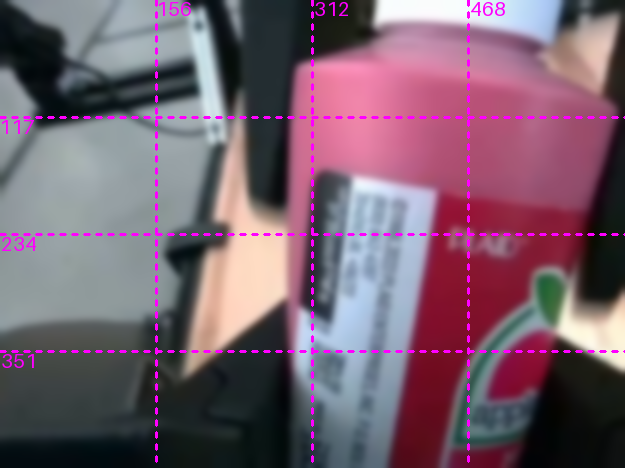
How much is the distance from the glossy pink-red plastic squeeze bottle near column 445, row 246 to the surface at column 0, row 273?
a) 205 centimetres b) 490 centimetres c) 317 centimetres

a

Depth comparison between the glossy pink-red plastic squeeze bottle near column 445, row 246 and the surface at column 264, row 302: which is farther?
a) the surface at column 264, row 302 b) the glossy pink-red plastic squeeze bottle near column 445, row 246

a

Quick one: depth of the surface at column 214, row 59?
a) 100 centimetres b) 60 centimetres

b

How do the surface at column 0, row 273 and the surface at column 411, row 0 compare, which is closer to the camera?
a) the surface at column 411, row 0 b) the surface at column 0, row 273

a

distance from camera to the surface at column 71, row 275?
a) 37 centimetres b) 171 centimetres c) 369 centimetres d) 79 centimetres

b

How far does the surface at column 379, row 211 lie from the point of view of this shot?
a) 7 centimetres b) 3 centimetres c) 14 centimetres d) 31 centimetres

a

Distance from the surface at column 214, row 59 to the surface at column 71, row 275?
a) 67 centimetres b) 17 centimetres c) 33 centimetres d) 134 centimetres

d

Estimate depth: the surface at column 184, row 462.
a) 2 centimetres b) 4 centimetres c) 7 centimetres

b

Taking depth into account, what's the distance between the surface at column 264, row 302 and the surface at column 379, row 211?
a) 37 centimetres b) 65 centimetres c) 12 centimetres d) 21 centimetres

a

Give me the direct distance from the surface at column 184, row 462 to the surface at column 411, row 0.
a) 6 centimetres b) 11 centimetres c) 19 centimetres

a

